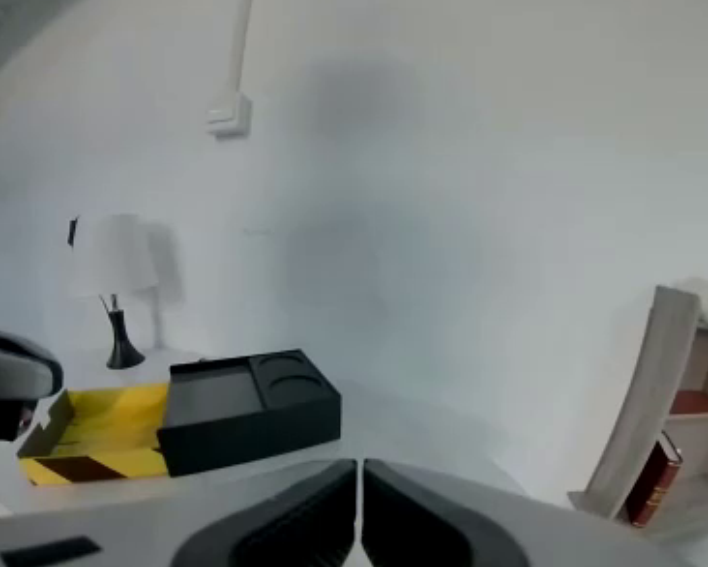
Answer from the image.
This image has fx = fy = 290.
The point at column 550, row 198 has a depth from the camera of 54 centimeters.
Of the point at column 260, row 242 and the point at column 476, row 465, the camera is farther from the point at column 260, row 242.
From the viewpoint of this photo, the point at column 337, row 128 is 59 centimeters away.
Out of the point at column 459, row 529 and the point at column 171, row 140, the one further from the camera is the point at column 171, row 140.
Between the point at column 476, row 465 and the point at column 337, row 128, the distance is 67 centimeters.
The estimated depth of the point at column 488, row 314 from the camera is 59 centimeters.
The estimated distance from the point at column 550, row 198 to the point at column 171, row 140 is 90 centimeters.
